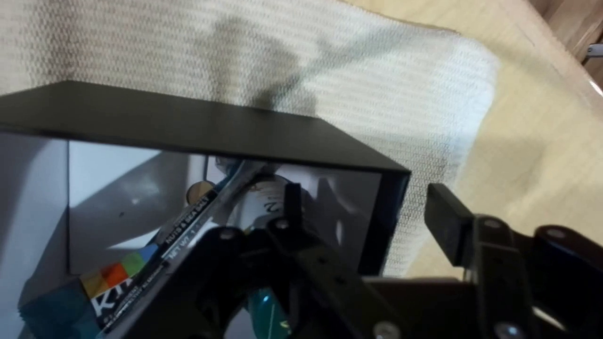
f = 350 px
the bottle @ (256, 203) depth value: 7.6 inches
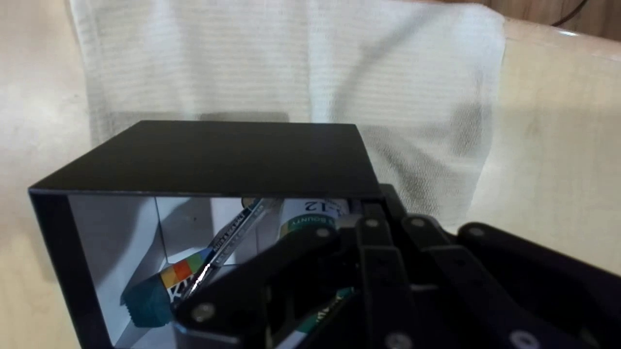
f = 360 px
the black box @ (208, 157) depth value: 7.0 inches
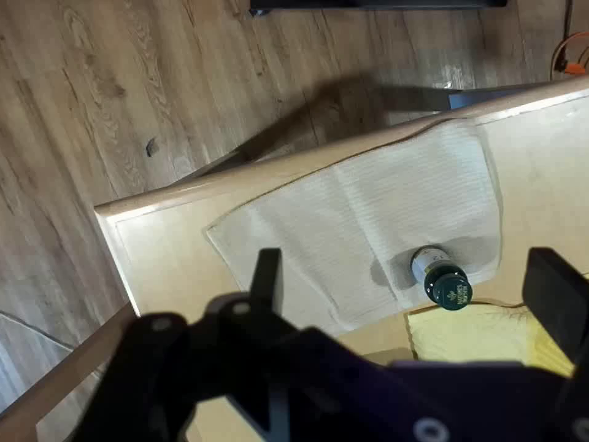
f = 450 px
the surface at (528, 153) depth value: 21.5 inches
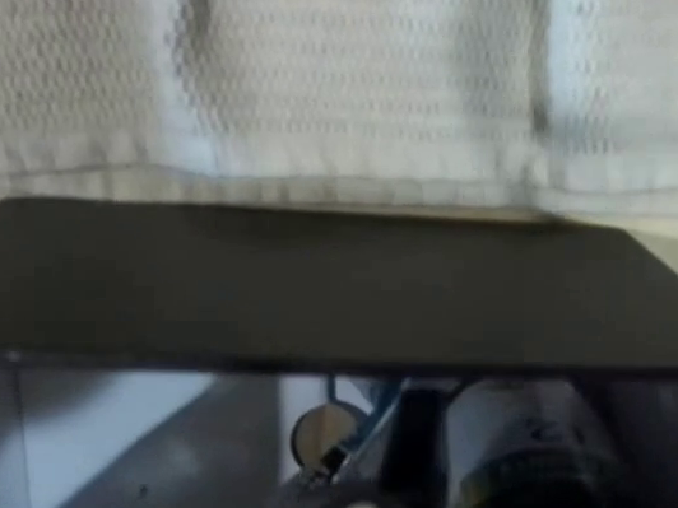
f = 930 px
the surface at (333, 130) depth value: 8.8 inches
